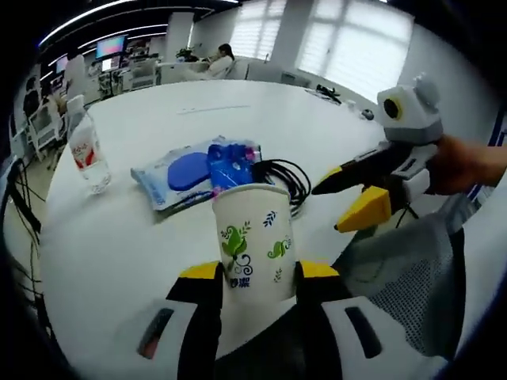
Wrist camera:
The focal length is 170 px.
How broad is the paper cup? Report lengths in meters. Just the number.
0.051
